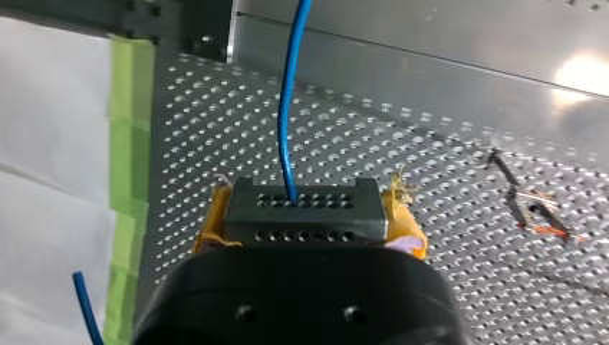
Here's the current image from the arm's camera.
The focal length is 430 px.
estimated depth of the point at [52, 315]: 65 cm
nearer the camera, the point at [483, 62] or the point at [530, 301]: the point at [483, 62]
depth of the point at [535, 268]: 46 cm
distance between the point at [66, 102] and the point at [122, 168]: 10 cm
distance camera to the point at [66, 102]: 51 cm
